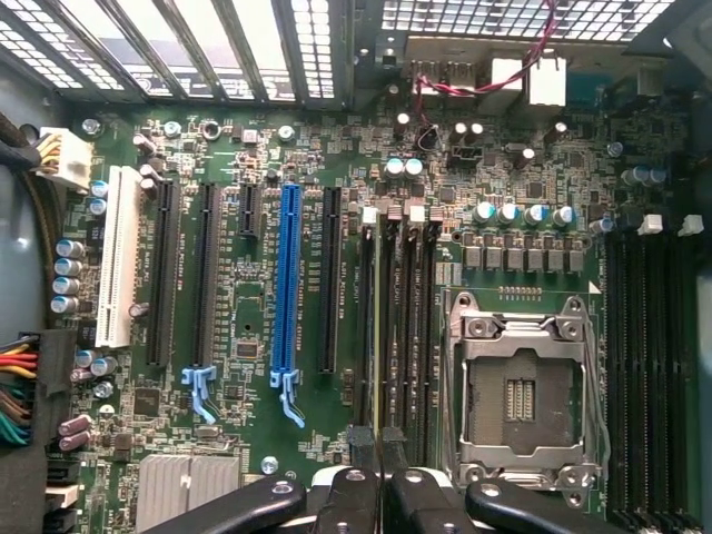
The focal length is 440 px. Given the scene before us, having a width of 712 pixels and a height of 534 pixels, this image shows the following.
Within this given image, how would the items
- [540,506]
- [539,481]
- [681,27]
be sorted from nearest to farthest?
[540,506], [681,27], [539,481]

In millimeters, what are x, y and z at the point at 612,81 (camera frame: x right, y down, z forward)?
(131, -97, 220)

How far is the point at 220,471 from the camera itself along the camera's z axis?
206mm

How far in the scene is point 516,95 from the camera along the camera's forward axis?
0.206m

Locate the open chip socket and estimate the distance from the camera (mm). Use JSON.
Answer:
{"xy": [521, 389], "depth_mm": 215}

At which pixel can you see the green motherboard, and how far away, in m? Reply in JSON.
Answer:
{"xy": [245, 423], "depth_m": 0.213}

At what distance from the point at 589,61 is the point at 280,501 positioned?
8.92 inches

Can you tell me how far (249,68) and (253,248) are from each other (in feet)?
0.273

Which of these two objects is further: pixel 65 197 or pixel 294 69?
pixel 65 197

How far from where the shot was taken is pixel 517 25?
0.608ft

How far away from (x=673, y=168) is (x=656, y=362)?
0.334 feet

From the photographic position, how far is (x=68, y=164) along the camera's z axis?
0.205 meters

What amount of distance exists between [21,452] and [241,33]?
0.189 metres

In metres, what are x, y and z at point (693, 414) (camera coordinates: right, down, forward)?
(0.169, 0.071, 0.216)

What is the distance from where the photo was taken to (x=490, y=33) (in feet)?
0.628

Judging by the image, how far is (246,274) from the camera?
220mm

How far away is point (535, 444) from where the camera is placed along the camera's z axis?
0.212 meters

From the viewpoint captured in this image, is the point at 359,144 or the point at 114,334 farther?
the point at 359,144

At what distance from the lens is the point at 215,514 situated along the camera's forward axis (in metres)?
0.077
